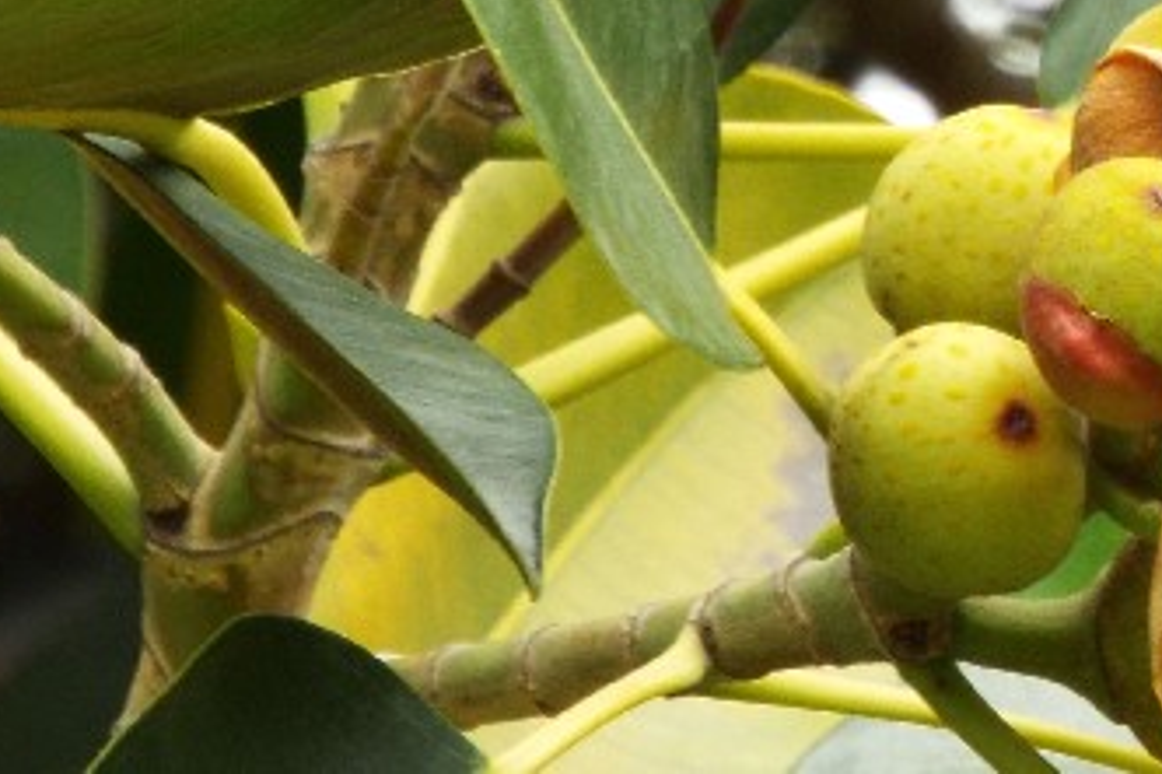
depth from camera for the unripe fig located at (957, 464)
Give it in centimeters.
38.9
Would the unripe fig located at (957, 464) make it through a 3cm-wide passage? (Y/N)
Y.
